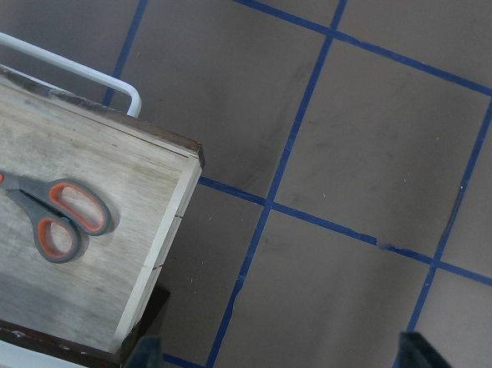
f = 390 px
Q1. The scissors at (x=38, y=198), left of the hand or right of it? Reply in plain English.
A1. Pretty sure it's left.

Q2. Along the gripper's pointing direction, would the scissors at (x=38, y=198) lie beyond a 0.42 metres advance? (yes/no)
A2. no

